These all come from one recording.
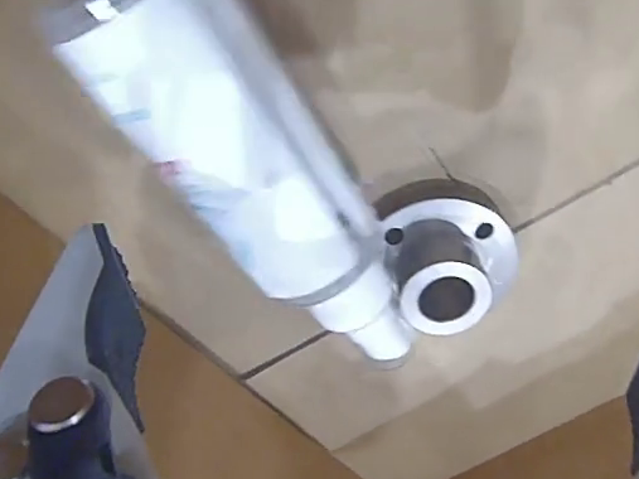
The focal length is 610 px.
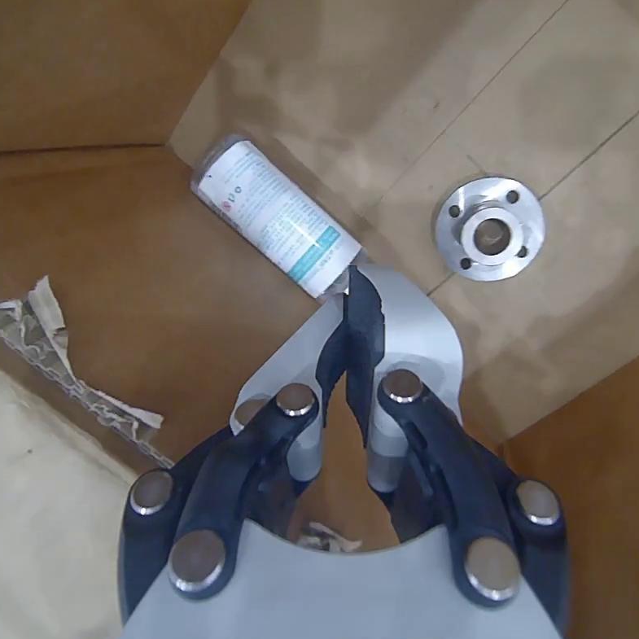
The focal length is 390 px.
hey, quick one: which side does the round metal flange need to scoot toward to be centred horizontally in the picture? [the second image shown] left
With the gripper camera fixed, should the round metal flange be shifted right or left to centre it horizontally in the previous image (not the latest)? left
